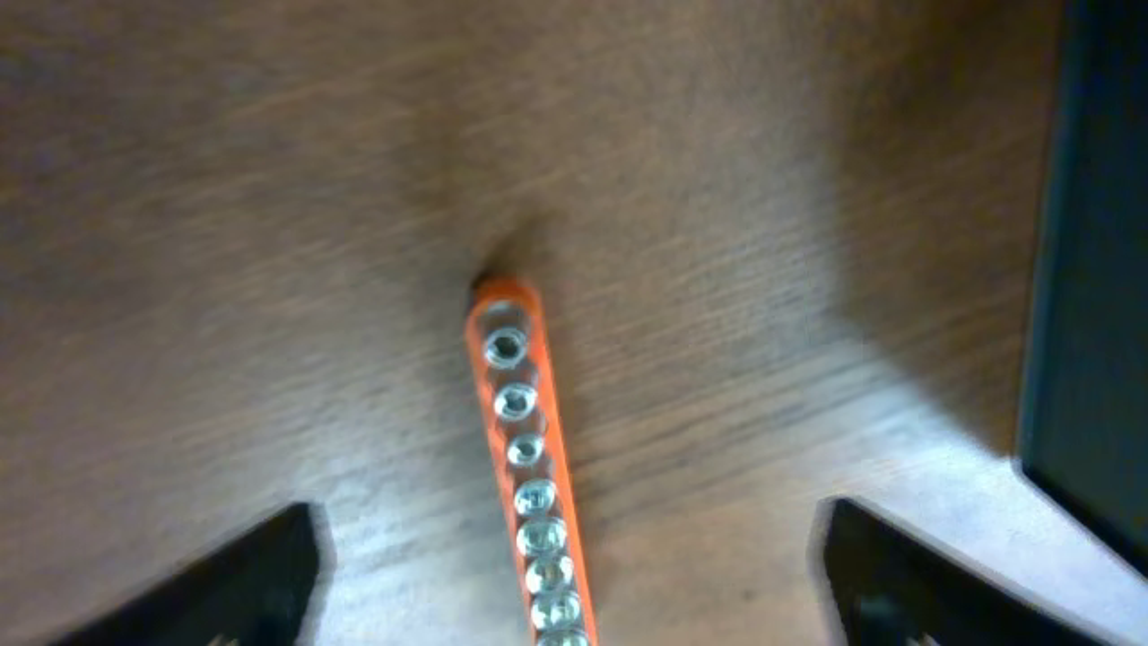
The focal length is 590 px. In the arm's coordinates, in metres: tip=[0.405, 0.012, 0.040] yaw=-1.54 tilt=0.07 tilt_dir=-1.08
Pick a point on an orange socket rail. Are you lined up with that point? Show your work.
Orange socket rail: pixel (508, 347)
Spot straight below the gripper: (559, 401)
Gap right in the picture ≈ -0.010 m
Gap up in the picture ≈ 0.017 m
Picture right, in the arm's axes = (cos(yaw), sin(yaw)) = (cos(-1.54), sin(-1.54)) = (0.031, -1.000)
Picture up, in the arm's axes = (-sin(yaw), cos(yaw)) = (1.000, 0.031)
Move = gap right × picture right + gap up × picture up = -0.010 × (0.031, -1.000) + 0.017 × (1.000, 0.031) = (0.017, 0.011) m
Goal = tip + move = (0.405, 0.012) + (0.017, 0.011) = (0.422, 0.023) m
Distance to move = √(0.017² + 0.011²) = 0.02025 m
Lined up (within 0.02 m)? 0.02025 ≥ 0.02, so no
